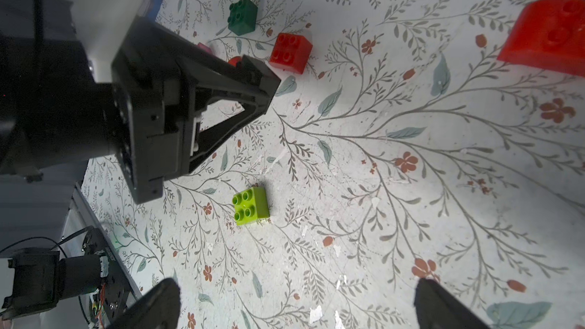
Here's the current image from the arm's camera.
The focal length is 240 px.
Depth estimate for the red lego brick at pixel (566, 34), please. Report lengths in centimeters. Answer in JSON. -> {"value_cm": 14}
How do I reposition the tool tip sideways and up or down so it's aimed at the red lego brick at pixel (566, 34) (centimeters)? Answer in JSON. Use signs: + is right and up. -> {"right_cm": 15, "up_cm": 8}
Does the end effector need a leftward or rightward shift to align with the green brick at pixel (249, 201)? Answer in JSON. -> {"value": "left"}
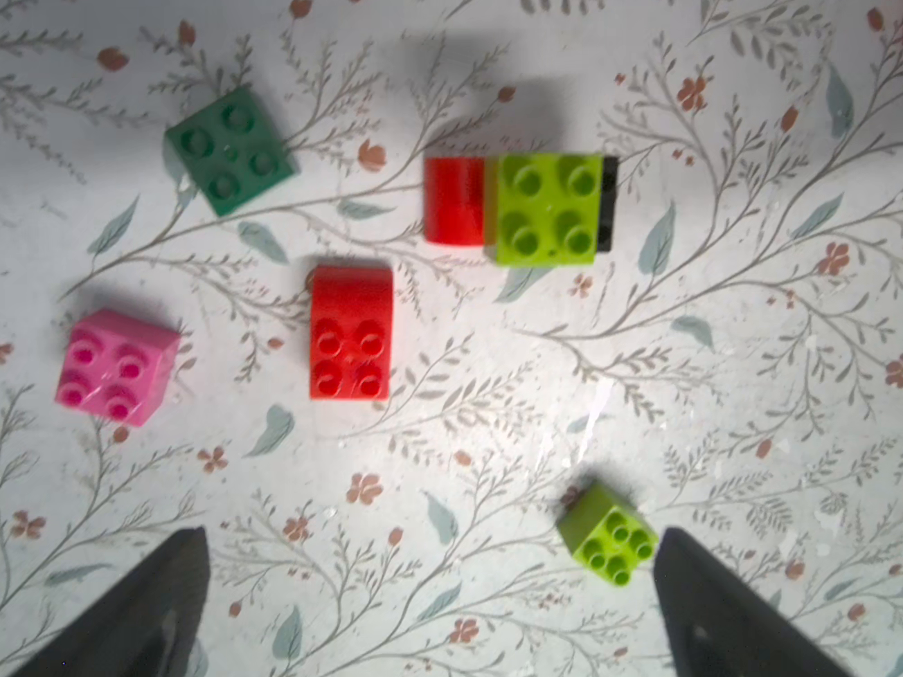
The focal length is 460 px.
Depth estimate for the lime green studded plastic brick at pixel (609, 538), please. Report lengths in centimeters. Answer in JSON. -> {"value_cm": 22}
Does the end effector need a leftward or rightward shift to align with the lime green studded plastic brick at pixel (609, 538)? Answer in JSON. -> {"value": "right"}
